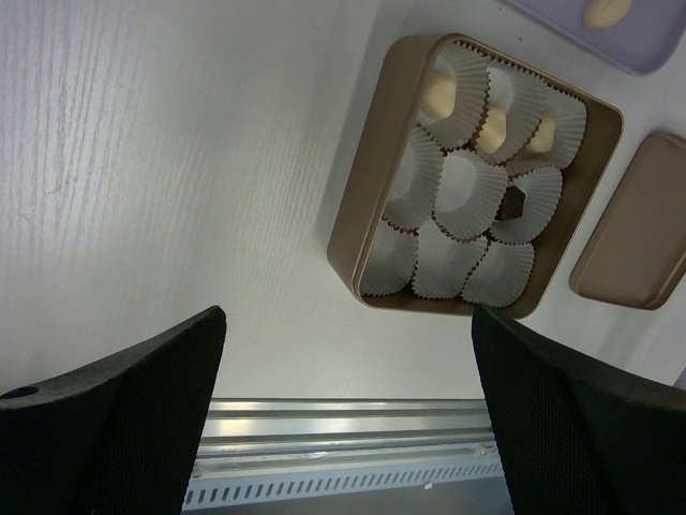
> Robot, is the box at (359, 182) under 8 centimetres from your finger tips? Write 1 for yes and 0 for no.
0
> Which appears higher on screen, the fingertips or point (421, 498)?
the fingertips
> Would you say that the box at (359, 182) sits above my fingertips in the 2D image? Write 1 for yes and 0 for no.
1
